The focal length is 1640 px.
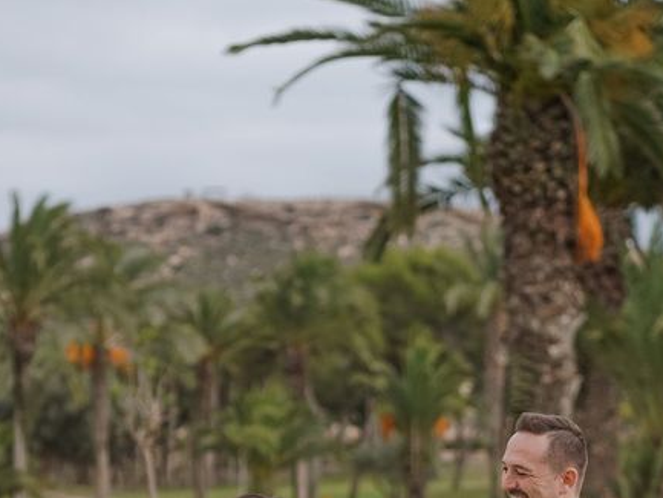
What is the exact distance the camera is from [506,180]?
22.7m

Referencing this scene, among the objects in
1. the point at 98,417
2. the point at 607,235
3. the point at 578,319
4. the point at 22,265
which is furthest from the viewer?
the point at 98,417

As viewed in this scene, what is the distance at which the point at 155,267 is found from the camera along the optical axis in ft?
203

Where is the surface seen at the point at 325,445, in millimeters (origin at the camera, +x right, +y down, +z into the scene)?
(-217, 6907, 57882)

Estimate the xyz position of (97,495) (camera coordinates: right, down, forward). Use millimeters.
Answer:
(-8671, 9125, 60686)

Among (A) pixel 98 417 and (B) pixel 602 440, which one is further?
(A) pixel 98 417

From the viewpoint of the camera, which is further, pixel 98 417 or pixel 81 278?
pixel 98 417

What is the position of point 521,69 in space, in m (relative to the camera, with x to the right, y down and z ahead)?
(2.53, -2.39, 21.88)

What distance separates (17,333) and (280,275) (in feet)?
54.4

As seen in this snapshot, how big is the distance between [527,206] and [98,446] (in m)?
41.4

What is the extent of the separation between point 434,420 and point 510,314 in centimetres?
3341

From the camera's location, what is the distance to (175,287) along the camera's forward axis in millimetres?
63152

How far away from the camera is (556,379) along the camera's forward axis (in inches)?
894

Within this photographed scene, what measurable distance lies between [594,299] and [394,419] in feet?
94.5

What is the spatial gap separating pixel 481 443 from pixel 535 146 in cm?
4521

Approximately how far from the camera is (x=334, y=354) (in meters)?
77.0

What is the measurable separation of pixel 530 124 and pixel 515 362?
3.30 metres

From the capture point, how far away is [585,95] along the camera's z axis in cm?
2028

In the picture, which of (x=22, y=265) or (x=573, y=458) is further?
(x=22, y=265)

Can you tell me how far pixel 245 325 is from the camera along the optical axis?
66.5 metres

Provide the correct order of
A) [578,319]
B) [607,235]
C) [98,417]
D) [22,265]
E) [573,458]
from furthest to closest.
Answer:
[98,417], [22,265], [607,235], [578,319], [573,458]

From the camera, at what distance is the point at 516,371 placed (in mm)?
22905

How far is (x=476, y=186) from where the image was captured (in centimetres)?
2559
